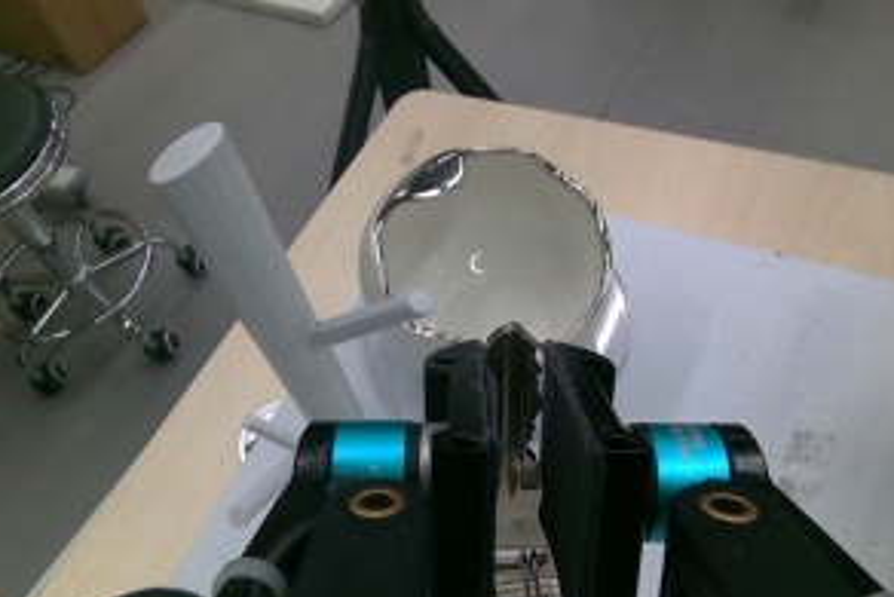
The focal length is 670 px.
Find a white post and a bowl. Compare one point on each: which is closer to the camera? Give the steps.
White post: pixel (200, 176), depth ~ 14.4 cm
Bowl: pixel (488, 228), depth ~ 38.7 cm
Depths: 14.4 < 38.7
Answer: white post
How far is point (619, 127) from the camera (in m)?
0.538
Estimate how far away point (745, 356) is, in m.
0.392
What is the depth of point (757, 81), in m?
1.484
